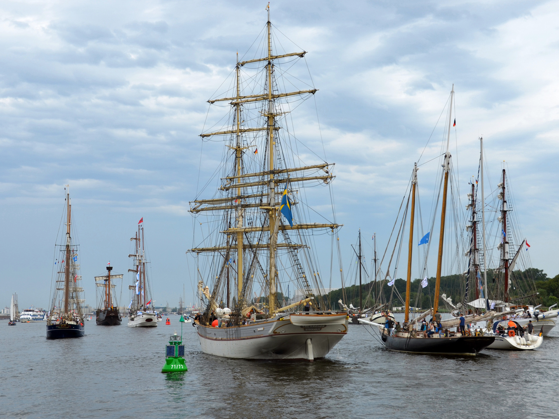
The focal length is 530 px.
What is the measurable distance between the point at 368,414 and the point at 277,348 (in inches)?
638

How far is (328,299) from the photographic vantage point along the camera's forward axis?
51.5 metres

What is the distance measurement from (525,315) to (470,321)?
56.8 ft

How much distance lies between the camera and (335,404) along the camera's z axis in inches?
968

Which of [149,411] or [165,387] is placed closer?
[149,411]

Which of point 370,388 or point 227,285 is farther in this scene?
point 227,285

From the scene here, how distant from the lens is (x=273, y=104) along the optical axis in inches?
1931

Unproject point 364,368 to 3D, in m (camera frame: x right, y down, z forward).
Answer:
(5.97, 11.19, 37.50)

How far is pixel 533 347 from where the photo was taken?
47172mm

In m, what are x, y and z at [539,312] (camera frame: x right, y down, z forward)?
(30.02, 11.95, 61.08)

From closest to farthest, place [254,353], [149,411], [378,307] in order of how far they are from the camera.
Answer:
1. [149,411]
2. [254,353]
3. [378,307]

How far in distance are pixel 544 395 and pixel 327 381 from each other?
11.4 m

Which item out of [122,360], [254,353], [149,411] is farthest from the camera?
[122,360]

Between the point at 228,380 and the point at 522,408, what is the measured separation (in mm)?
16376

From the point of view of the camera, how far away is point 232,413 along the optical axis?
23.1 meters

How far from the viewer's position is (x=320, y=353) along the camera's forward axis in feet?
133

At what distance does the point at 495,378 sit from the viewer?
1229 inches

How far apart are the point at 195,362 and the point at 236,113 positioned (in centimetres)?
3365

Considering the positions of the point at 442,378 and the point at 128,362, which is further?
the point at 128,362

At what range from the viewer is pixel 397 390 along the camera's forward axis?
28.1 m

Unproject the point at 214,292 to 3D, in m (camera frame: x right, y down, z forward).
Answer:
(-6.12, 7.89, 50.80)

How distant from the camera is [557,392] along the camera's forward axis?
2736cm

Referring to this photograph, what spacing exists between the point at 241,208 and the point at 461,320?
87.4 ft
